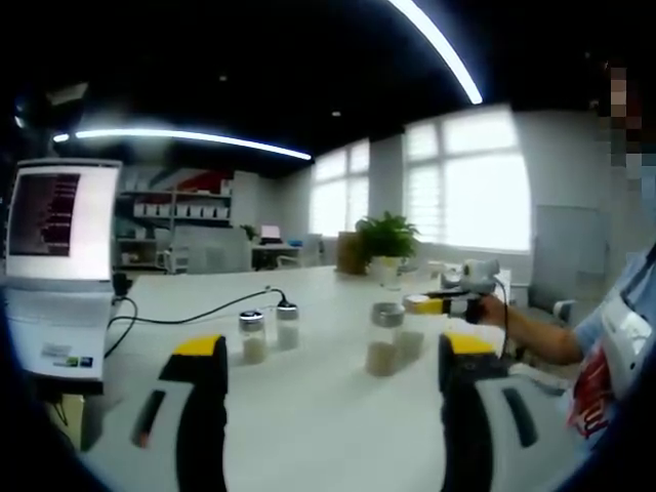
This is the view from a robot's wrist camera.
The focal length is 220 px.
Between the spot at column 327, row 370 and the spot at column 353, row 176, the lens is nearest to the spot at column 327, row 370.
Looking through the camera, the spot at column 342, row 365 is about 1.1 feet away.
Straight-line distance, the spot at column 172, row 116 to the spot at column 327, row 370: 13.2 feet.
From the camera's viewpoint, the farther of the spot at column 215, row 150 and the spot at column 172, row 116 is the spot at column 215, row 150.
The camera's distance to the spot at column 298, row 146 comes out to 13.6 feet.
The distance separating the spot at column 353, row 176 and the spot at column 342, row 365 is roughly 11.9 feet.
